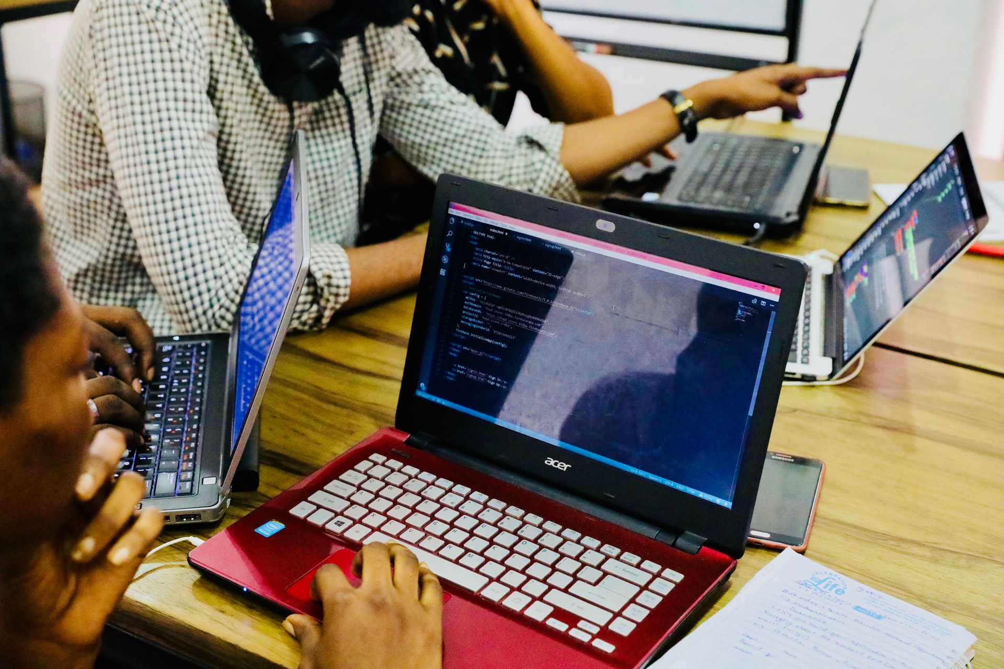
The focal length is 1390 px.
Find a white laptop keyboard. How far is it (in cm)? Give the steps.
Pixel: (494, 550)
Edges: (326, 486), (653, 607)
Size in the image = sqrt((653 - 326)^2 + (607 - 486)^2) = 349 px
Real size ≈ 28.9 cm
Distance = focal length * real size / size in the image = 1390 * 28.9 / 349 = 115.1 cm
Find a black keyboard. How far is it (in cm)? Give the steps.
Pixel: (171, 419)
Edges: (159, 495), (185, 343)
Size in the image = sqrt((185 - 159)^2 + (495 - 343)^2) = 154 px
Real size ≈ 14.2 cm
Distance = focal length * real size / size in the image = 1390 * 14.2 / 154 = 128.2 cm
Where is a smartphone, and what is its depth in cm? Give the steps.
Pixel: (786, 502)
Edges: (773, 548), (798, 457)
Size in the image = sqrt((798 - 773)^2 + (548 - 457)^2) = 94 px
Real size ≈ 8.4 cm
Distance = focal length * real size / size in the image = 1390 * 8.4 / 94 = 124.2 cm
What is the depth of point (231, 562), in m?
1.127
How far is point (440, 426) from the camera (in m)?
1.255
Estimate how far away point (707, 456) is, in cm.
114.5
